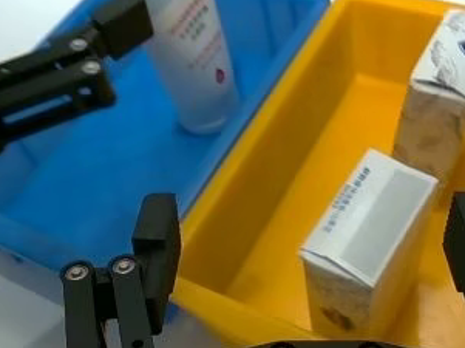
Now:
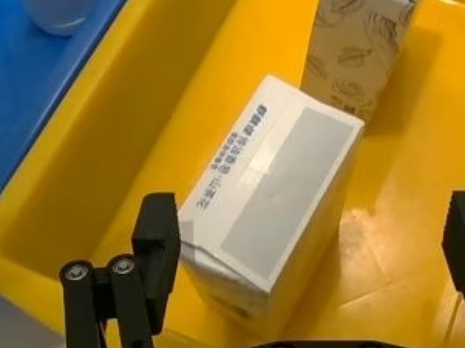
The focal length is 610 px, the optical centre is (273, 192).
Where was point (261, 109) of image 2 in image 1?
[366, 170]
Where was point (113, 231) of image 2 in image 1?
[240, 277]
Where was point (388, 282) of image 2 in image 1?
[457, 322]
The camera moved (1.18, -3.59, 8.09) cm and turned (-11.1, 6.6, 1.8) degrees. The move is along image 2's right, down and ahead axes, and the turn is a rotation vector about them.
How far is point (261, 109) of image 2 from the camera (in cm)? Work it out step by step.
In image 1: (366, 170)
Lens distortion: small
Without the rotation = (366, 170) rotated by (11.1, -6.6, -1.8) degrees = (294, 48)
Shift in y = 48 − 109 = -61 px
Pixels from centre = 48 − 192 = -144 px
Depth = (focal length × move down − pixels from centre × move ahead) / shift = (610 × (-3.59) − (-144) × 8.09) / (-61) = (-2189.9 − (-1164.96)) / (-61) = -1024.94 / (-61) = 16.8 cm
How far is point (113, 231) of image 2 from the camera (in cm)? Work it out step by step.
In image 1: (240, 277)
Lens distortion: small
Without the rotation = (240, 277) rotated by (11.1, -6.6, -1.8) degrees = (170, 161)
Shift in y = 161 − 231 = -70 px
Pixels from centre = 161 − 192 = -31 px
Depth = (focal length × move down − pixels from centre × move ahead) / shift = (610 × (-3.59) − (-31) × 8.09) / (-70) = (-2189.9 − (-250.79)) / (-70) = -1939.11 / (-70) = 27.7 cm
